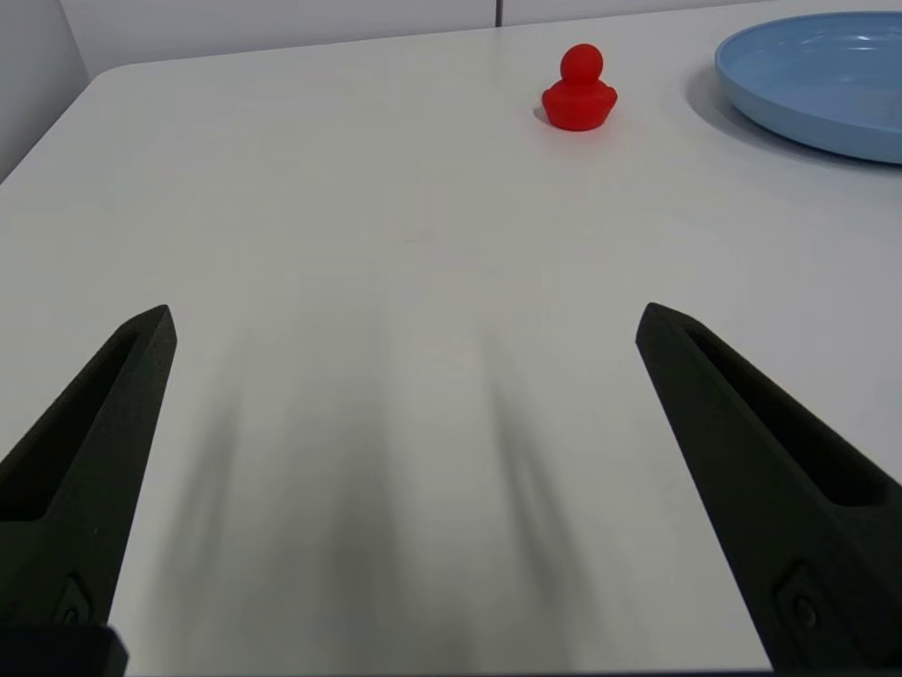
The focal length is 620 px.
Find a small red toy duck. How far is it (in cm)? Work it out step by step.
Position in the image: (576, 101)
Opposite edges: (562, 79), (612, 107)
Size in pixels = sqrt((612 - 562)^2 + (107 - 79)^2) = 57 px
Actual size ≈ 3.6 cm
Distance = focal length * actual size / size in pixels = 620 * 3.6 / 57 = 39.2 cm
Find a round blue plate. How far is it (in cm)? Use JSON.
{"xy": [849, 79], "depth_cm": 40.3}
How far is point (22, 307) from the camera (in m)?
0.309
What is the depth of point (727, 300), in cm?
26.2
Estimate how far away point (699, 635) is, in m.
0.165
